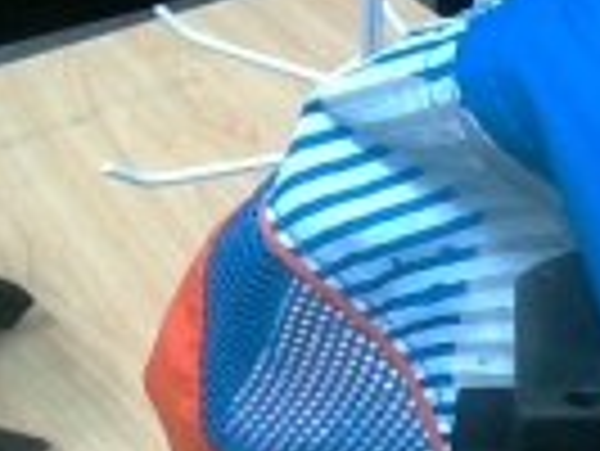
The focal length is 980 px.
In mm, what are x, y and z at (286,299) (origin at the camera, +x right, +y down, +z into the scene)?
(-1, 11, 144)

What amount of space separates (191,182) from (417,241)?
18.93 inches

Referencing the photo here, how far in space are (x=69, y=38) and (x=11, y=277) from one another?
129.2cm

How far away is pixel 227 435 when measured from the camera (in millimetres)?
155

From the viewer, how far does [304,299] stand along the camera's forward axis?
141 millimetres

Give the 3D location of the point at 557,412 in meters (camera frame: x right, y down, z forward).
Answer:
(0.021, 0.015, 0.077)

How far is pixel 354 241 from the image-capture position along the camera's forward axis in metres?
0.135

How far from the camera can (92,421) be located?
48.0cm

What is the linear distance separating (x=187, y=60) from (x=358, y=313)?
1.943 feet

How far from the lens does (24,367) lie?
50.6cm

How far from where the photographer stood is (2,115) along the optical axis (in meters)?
0.664

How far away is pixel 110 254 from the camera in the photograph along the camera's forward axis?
0.566 m

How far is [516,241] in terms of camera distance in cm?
12.3

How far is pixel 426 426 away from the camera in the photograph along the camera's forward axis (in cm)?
13.0

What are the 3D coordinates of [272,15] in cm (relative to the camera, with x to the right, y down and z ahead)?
(-1.6, -15.5, 75.8)

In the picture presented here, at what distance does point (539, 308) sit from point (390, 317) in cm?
3.9
